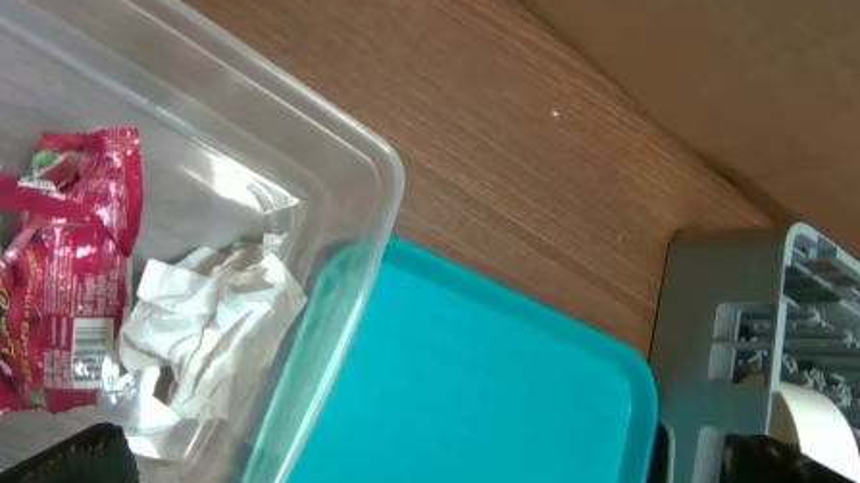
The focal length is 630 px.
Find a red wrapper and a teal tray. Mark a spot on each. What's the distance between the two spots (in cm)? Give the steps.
Red wrapper: pixel (56, 299), depth ≈ 28.6 cm
Teal tray: pixel (472, 472), depth ≈ 41.4 cm
Gap in the image plane ≈ 23.7 cm
Depth gap = 41.4 − 28.6 = 12.8 cm
Straight-line distance = √(gap in the image plane² + depth gap²) = √(23.7² + 12.8²) = 26.9 cm
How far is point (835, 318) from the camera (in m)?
0.59
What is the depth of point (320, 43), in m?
0.40
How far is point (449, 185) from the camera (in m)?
0.43
